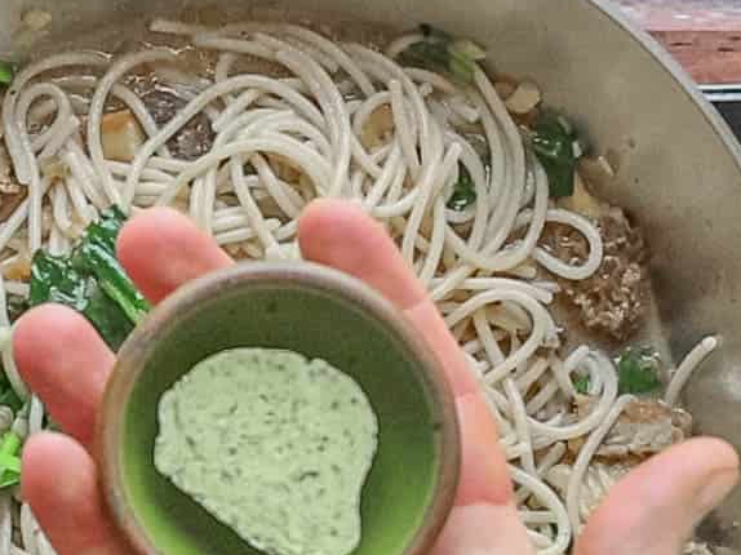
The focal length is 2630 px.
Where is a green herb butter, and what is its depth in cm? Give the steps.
Position in the image: (271, 449)
Edge pixels: (182, 374), (360, 528)
Size in pixels = sqrt((360 - 182)^2 + (528 - 374)^2) = 235 px
Real size ≈ 4.7 cm
Depth = focal length * real size / size in pixels = 2630 * 4.7 / 235 = 52.6 cm
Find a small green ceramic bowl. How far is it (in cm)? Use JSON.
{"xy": [307, 333], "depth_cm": 53.3}
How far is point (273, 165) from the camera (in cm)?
63.0
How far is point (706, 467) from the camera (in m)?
0.479
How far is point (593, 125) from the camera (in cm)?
61.2
